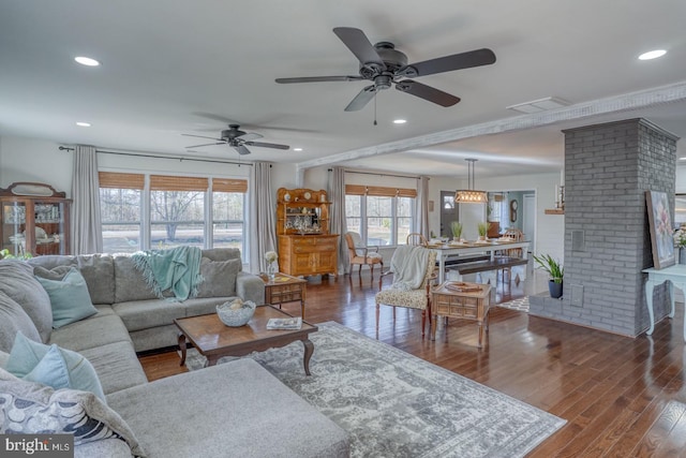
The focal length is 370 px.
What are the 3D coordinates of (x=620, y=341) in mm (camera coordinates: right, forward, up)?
(2963, 3992, -1204)

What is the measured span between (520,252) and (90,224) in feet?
25.7

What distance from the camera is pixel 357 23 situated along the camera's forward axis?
7.00 ft

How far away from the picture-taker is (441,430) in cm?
232

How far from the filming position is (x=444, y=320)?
182 inches

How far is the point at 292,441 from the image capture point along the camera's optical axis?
4.75 feet

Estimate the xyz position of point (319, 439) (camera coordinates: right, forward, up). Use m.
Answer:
(-0.09, 1.48, -0.83)

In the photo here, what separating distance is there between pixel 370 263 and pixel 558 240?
488cm

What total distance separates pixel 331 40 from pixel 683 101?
3.13 meters

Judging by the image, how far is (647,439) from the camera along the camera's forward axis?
2.26 metres

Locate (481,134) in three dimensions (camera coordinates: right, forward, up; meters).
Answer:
(1.64, 4.41, 1.11)

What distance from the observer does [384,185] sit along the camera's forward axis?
929cm

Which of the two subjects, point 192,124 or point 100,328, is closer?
point 100,328

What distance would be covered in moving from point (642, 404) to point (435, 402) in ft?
4.83

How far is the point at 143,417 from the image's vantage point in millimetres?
1597

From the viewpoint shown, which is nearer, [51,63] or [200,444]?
[200,444]

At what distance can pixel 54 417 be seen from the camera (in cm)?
106

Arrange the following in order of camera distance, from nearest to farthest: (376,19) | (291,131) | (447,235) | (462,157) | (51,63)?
(376,19)
(51,63)
(291,131)
(462,157)
(447,235)

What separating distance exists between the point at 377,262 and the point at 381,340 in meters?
3.54

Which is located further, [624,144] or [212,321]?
[624,144]

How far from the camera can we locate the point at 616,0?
188 centimetres

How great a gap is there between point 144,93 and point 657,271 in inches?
220

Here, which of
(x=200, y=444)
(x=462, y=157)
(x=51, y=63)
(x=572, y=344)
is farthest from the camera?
(x=462, y=157)
